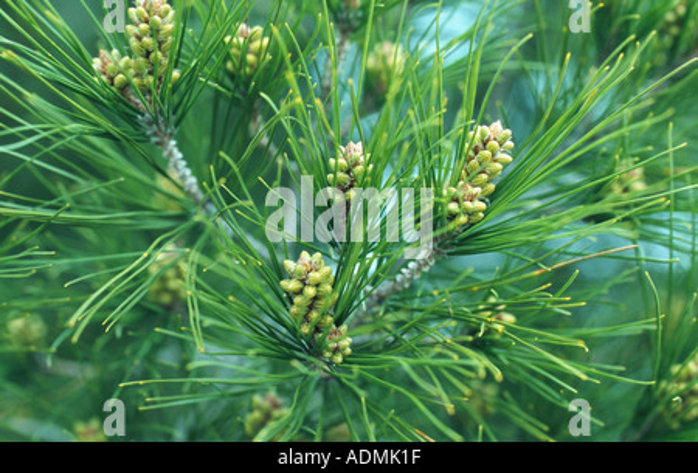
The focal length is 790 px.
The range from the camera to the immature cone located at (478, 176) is 252 millimetres.
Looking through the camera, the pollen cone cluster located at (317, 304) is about 252 millimetres away.
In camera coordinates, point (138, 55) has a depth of 259 millimetres.
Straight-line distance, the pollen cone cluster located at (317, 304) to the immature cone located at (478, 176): 66 millimetres.
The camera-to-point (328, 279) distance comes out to 251 millimetres.
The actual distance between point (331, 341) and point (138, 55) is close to 113 millimetres.
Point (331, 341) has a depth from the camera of 250 millimetres.
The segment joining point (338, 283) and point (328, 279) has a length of 5 millimetres.
